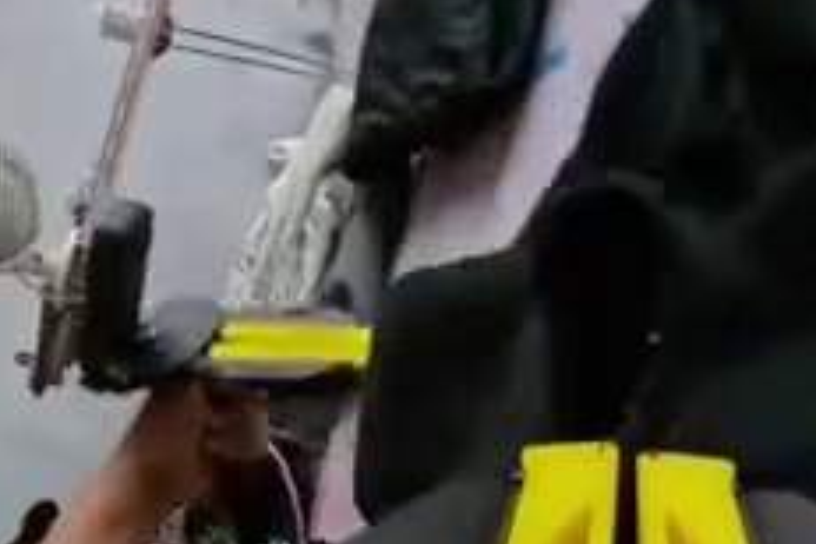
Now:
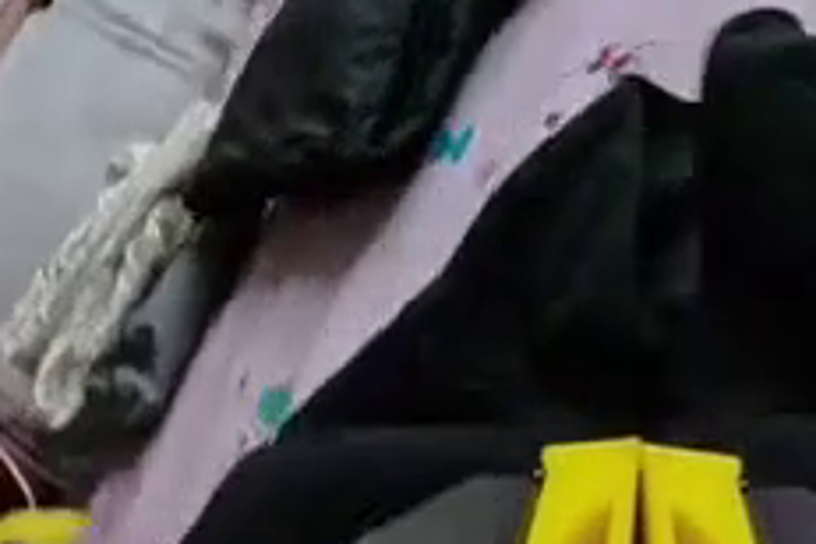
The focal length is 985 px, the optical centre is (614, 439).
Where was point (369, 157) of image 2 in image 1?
[490, 88]
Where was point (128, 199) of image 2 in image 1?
[295, 185]
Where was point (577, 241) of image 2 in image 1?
[657, 93]
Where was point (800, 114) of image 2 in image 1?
out of view
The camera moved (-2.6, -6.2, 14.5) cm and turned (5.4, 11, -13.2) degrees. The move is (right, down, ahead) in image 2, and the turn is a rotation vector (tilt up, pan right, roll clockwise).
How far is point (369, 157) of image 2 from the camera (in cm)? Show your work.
Same point in image 1: (490, 88)
Lens distortion: too large to triangulate
Depth: about 67.1 cm
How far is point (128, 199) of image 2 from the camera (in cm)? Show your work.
Same point in image 1: (295, 185)
Lens distortion: too large to triangulate
Depth: about 96.1 cm
